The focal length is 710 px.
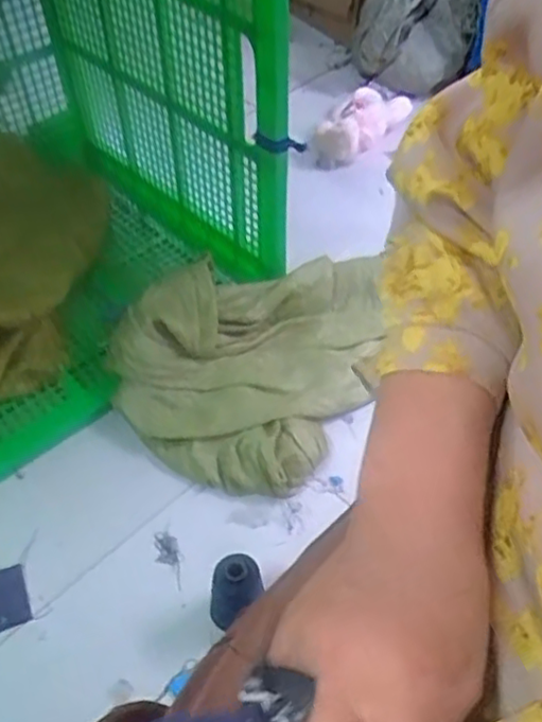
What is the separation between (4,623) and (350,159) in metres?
1.047

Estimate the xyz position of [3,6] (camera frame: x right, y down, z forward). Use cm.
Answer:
(-43.7, -57.8, 121.6)

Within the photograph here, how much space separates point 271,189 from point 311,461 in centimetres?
40.6

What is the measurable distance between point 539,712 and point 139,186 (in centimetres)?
125.1

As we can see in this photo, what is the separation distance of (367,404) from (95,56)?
2.386 feet

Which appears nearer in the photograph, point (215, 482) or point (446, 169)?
point (446, 169)

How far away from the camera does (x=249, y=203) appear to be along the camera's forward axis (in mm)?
1125

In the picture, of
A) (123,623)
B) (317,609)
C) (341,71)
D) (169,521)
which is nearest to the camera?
(317,609)

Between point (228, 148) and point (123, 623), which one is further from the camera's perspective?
point (228, 148)

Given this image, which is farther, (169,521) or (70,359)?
(70,359)

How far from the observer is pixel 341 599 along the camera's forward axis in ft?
0.850

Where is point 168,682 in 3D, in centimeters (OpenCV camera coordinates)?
(-11.9, 37.1, 80.1)

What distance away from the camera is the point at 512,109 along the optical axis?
0.938 feet

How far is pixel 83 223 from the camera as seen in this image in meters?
1.422

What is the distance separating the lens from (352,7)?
1.738m

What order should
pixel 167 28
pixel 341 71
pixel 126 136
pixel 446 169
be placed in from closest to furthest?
pixel 446 169, pixel 167 28, pixel 126 136, pixel 341 71

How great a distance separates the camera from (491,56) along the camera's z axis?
275mm

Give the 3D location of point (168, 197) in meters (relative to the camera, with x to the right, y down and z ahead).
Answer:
(-0.186, -0.294, 1.314)

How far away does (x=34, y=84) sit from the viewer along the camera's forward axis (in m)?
1.406

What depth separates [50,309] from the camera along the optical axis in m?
1.065

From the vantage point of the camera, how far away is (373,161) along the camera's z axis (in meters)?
1.445

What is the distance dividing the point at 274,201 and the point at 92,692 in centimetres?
70.4

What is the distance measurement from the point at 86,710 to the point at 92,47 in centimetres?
100.8
